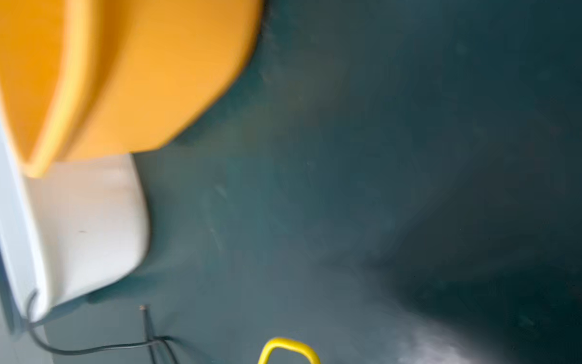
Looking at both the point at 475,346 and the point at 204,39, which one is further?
the point at 204,39

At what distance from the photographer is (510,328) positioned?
0.080 meters

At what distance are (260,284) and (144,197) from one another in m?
0.127

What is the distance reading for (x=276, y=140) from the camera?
13.8 cm

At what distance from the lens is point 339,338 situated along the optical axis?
0.125 metres

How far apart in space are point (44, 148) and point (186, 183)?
74mm

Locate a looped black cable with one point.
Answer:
(92, 351)

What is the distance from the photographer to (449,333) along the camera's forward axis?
93mm

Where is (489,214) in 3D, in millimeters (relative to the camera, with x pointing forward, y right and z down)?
(82, 53, 8)

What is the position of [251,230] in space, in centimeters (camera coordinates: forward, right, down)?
(15.9, -1.8, 2.3)

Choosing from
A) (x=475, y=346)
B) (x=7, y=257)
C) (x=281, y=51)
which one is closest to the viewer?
(x=475, y=346)

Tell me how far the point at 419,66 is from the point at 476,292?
0.204ft

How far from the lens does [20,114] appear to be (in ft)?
0.625

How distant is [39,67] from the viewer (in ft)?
0.665

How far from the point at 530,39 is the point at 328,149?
6.5cm

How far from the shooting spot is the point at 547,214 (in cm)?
7.3

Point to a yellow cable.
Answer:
(287, 342)

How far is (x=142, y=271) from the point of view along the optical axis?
269 millimetres

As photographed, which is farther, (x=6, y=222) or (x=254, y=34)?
(x=6, y=222)
